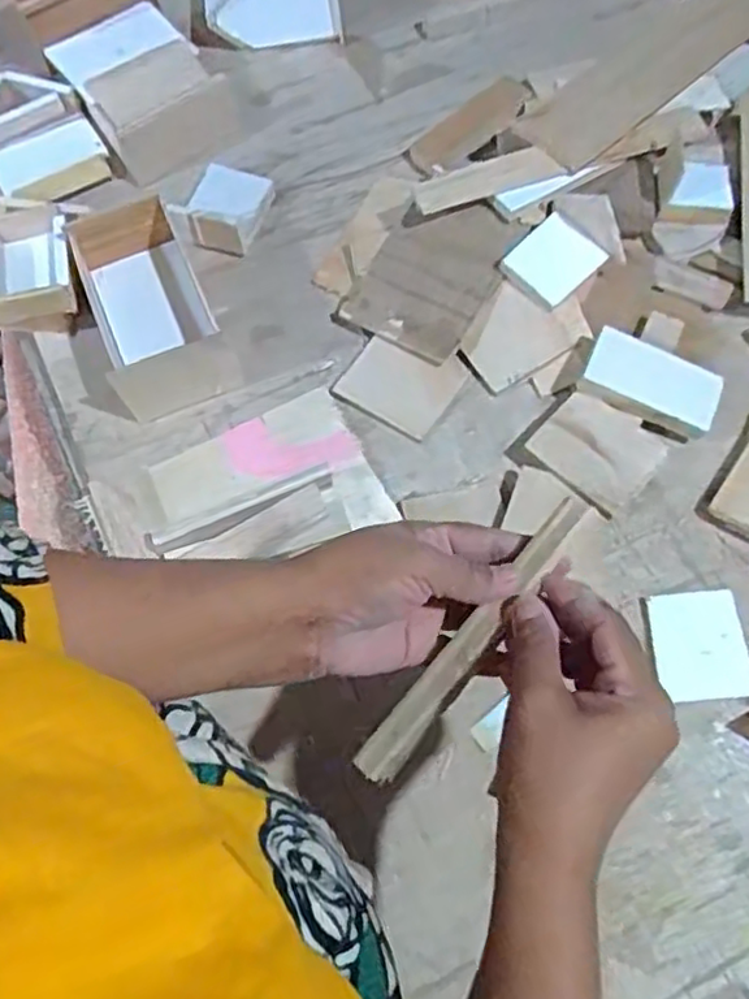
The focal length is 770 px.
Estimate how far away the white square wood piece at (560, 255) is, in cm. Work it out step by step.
Opposite edges: (522, 292), (582, 233)
Real size ~ 6.8 cm
Apparent size = sqrt((582 - 522)**2 + (292 - 233)**2) = 84 px
Distance from the camera = focal length * real size / apparent size = 770 * 6.8 / 84 = 62.3 cm
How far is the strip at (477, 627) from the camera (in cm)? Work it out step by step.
Opposite edges: (582, 500), (366, 778)
Real size ~ 17.6 cm
Apparent size = sqrt((582 - 366)**2 + (778 - 500)**2) = 352 px
Distance from the camera = focal length * real size / apparent size = 770 * 17.6 / 352 = 38.5 cm
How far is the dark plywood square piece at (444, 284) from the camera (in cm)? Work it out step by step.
Opposite edges: (483, 205), (398, 345)
Real size ~ 13.6 cm
Apparent size = sqrt((483 - 398)**2 + (345 - 205)**2) = 164 px
Distance from the camera = focal length * real size / apparent size = 770 * 13.6 / 164 = 63.9 cm
